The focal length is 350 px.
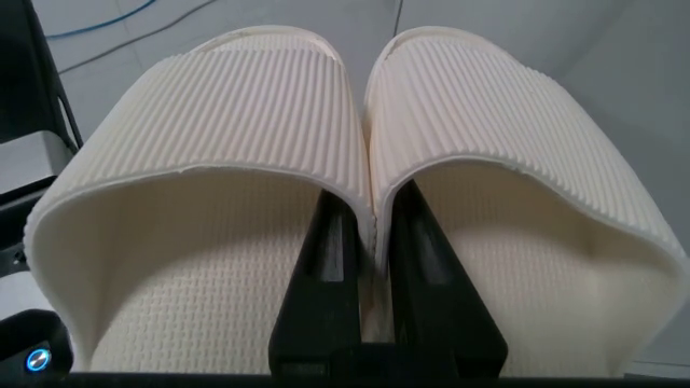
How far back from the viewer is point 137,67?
2.581ft

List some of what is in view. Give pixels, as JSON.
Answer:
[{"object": "white slippers", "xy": [216, 162]}]
